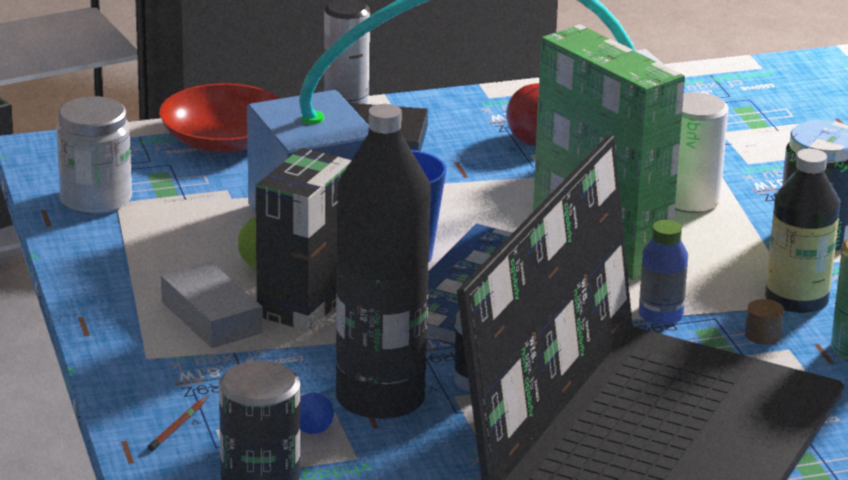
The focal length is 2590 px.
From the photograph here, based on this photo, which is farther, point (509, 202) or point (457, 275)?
point (509, 202)

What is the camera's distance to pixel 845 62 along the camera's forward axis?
10.680 feet

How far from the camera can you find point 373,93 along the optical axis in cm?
408.7

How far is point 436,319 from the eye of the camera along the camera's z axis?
2.64 meters

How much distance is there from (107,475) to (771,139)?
101.5cm

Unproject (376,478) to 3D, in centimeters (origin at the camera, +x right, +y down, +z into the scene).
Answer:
(-4.4, 22.3, 242.2)

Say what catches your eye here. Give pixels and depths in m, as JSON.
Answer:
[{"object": "bottle", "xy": [382, 274], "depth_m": 2.433}, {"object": "laptop", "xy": [608, 372], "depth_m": 2.573}]

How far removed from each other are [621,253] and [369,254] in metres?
0.31

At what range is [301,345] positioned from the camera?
2.63 metres

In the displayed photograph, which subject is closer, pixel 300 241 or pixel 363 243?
pixel 363 243

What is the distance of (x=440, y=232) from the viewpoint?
2841 mm

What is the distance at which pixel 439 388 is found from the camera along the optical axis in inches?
100.87

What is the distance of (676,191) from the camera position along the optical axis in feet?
9.46

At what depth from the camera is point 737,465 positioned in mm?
2433

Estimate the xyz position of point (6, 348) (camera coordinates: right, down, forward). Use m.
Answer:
(-0.646, 0.168, 4.006)

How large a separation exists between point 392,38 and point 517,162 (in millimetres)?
1091

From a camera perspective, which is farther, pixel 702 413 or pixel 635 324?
pixel 635 324

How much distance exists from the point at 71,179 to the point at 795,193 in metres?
0.79
